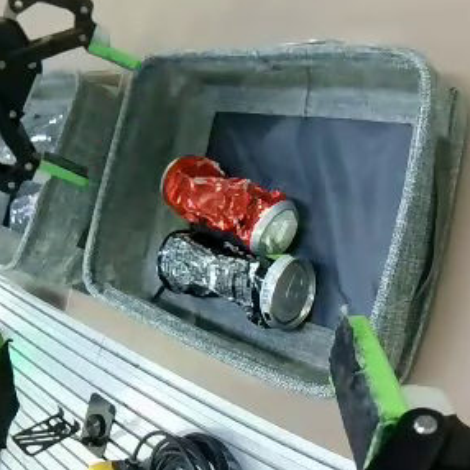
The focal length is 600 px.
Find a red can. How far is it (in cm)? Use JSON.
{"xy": [232, 206], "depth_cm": 46.5}
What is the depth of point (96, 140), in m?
0.597
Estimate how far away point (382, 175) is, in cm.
42.1
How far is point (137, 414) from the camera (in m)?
0.750
